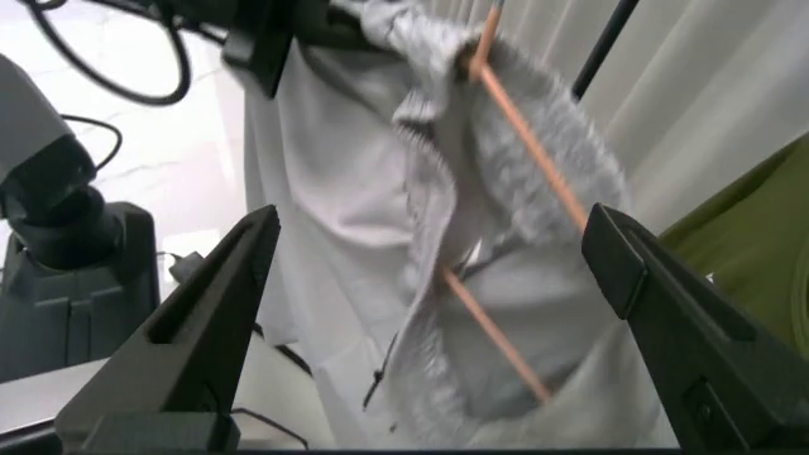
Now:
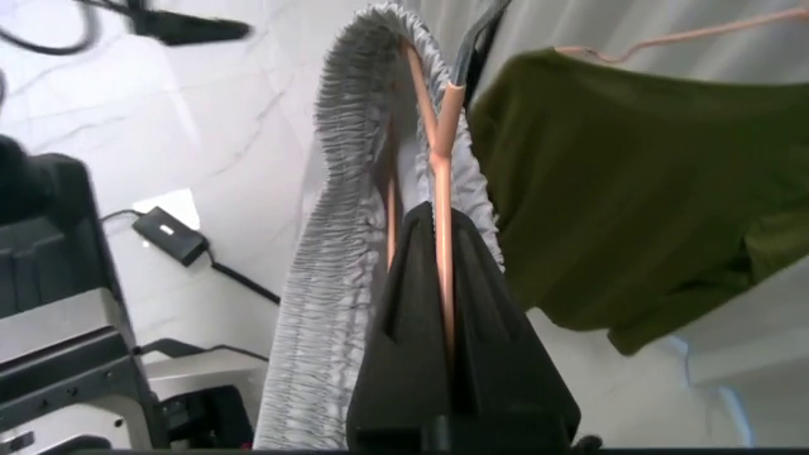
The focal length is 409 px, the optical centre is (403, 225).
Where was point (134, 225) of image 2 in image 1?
[171, 269]
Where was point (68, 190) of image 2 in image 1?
[134, 241]
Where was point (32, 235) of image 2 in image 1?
[92, 284]
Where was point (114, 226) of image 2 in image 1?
hidden
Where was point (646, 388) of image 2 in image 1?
out of view
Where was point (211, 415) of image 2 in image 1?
out of view
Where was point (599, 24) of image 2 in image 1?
[650, 120]
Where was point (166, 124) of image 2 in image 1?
[216, 173]
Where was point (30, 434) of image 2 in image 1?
out of view
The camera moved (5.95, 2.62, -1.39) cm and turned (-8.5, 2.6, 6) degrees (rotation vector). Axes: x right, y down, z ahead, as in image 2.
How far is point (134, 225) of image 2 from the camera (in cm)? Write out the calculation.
Same point in image 1: (171, 269)
Lens distortion: small
With the camera's turn undone = (171, 269) rotated by (8.5, -2.6, -6) degrees = (151, 234)
Shift in x = 151 - 134 = 17 px
Pixels from centre = 151 - 403 = -252 px
Depth = (focal length * move right - pixels from centre * move ahead) / shift = (409 * 5.95 - (-252) * (-1.39)) / 17 = (2433.55 - 350.28) / 17 = 2083.27 / 17 = 122.5 cm
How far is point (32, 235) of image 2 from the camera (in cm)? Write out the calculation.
Same point in image 1: (92, 284)
Lens distortion: too large to triangulate
Depth ~ 46.2 cm
